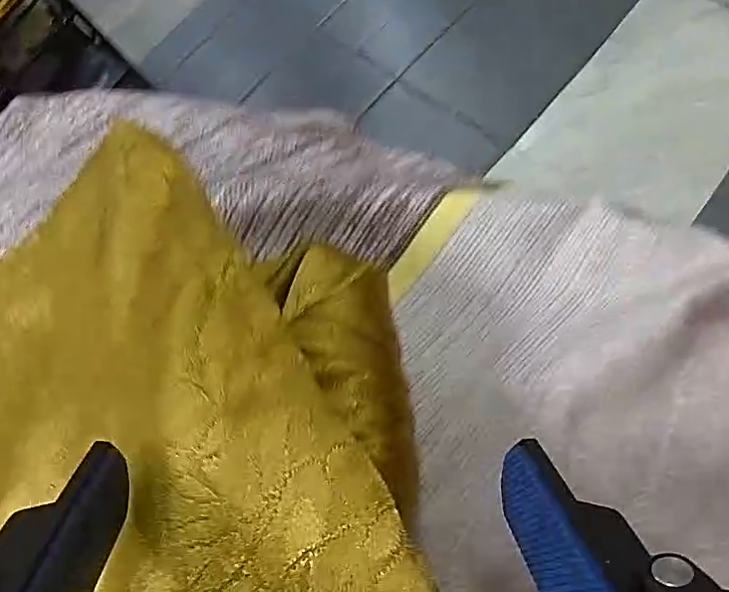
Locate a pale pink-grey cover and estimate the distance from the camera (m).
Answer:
(662, 358), 0.151 m

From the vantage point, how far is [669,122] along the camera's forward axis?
963 millimetres

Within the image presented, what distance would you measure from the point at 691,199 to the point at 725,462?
907 mm

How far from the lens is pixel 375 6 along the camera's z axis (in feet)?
4.35

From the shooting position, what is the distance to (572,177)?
991 mm

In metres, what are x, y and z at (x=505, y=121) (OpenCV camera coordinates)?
(0.264, -0.319, 1.079)

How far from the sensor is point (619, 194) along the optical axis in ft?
3.12

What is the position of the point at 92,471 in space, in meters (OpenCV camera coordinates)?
(-0.048, 0.031, 0.098)

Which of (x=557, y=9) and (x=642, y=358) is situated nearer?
(x=642, y=358)

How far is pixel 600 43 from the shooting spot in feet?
3.49

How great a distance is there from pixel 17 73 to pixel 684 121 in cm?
106.8

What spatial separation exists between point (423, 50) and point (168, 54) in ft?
2.55

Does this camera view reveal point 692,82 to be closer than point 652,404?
No

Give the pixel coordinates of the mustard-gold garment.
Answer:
[214, 536]

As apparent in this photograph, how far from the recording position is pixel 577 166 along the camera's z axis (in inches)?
39.24

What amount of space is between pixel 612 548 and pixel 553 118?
3.529ft

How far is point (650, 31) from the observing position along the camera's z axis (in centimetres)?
103.7

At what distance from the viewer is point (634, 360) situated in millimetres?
153
